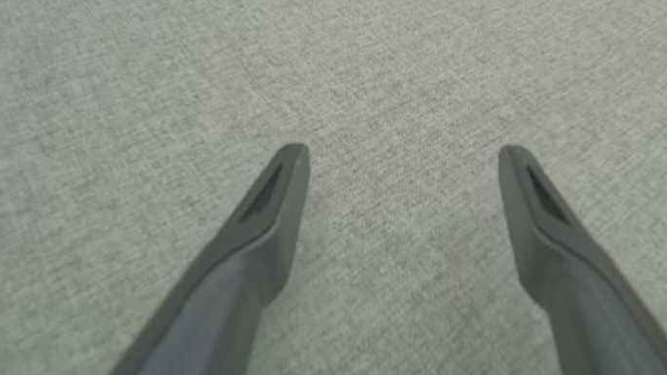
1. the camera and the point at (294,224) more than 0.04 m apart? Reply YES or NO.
YES
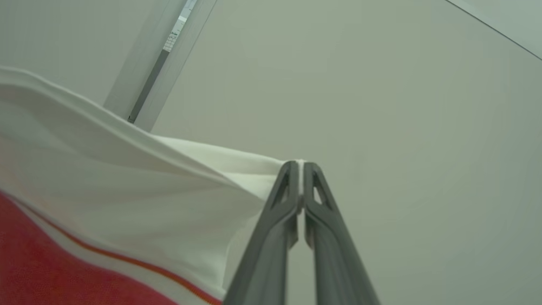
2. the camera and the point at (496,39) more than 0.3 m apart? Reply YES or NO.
YES
